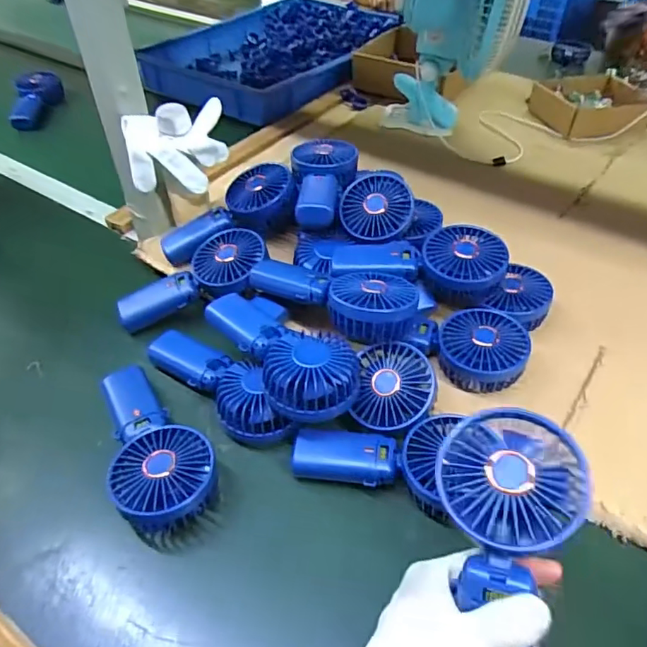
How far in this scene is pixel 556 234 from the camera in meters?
0.745

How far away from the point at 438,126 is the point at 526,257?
1.085 ft

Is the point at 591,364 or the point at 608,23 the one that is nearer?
the point at 591,364

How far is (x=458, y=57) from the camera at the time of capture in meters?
0.826

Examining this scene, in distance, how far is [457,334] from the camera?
52.5 centimetres

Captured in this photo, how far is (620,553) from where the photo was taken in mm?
503

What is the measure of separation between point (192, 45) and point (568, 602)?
1236mm

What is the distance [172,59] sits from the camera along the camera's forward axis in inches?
44.04

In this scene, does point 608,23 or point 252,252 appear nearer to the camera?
point 252,252

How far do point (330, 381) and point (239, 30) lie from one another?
1.102 m

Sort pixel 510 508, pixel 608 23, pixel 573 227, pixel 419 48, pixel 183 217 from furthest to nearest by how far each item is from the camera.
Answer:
pixel 608 23
pixel 419 48
pixel 573 227
pixel 183 217
pixel 510 508

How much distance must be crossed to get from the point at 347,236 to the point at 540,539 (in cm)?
41.5

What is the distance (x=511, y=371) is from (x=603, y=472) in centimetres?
11.5

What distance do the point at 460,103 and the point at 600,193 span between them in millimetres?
351

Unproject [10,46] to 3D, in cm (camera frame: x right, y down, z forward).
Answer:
(-78.0, -69.0, 131.0)

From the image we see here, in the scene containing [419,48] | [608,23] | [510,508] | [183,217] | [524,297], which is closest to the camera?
[510,508]

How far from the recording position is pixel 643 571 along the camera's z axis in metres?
0.489

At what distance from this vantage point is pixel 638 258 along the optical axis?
28.28 inches

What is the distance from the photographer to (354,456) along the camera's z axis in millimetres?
461

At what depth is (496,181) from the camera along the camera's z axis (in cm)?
80.7

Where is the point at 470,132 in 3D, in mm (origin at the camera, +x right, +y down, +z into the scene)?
(259, -336, 923)

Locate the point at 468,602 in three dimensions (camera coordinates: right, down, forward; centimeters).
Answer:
(8.3, 16.0, 30.0)

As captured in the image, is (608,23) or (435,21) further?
(608,23)
